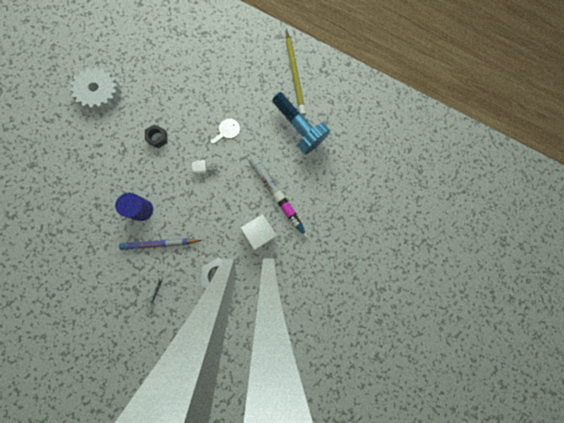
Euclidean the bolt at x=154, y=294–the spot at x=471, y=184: 477 millimetres
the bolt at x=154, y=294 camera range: 315 millimetres
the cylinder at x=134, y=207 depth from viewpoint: 303 millimetres
